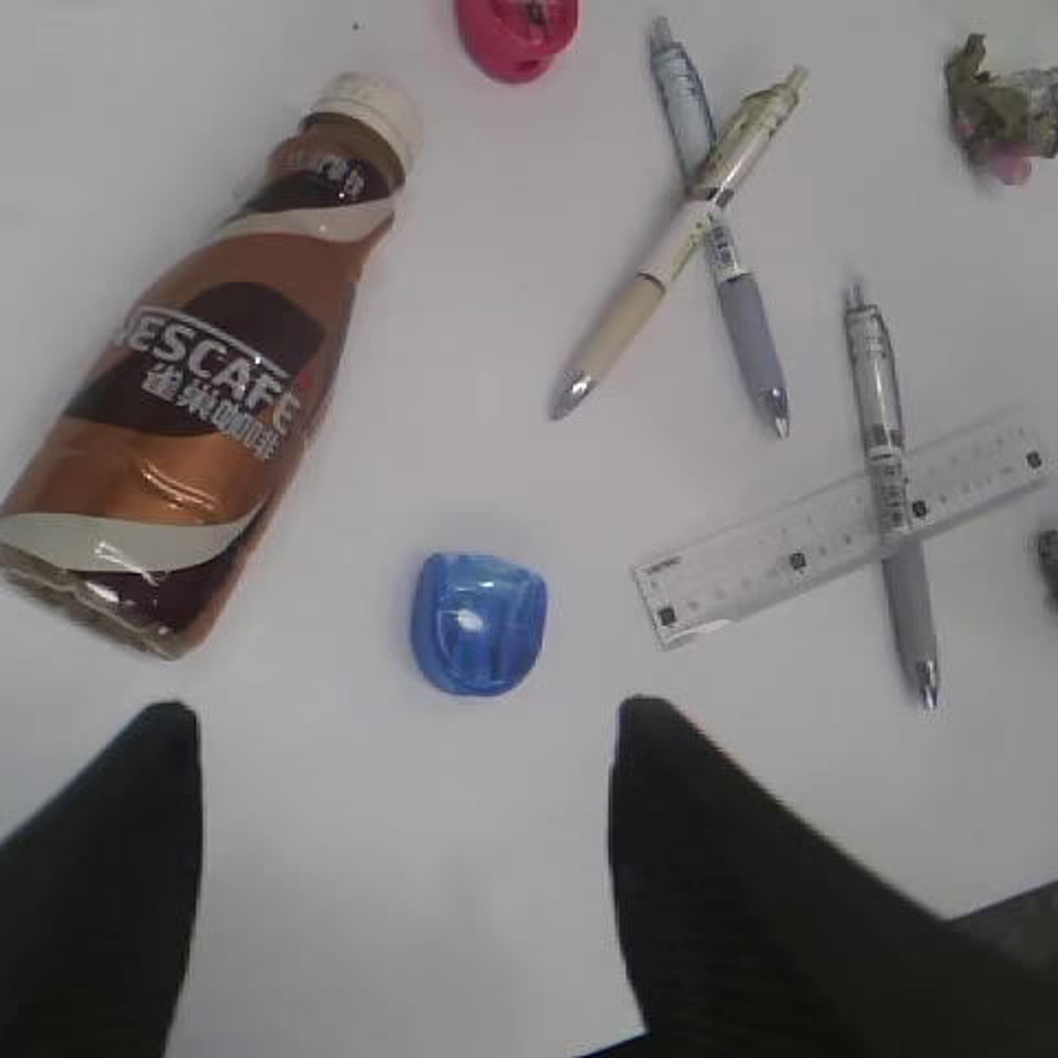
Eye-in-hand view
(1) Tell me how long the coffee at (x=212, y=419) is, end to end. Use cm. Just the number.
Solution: 16.4
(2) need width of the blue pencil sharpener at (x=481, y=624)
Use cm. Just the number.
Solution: 3.8
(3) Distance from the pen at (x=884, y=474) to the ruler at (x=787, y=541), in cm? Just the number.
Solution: 4.4
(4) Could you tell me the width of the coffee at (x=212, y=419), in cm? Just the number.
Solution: 5.2
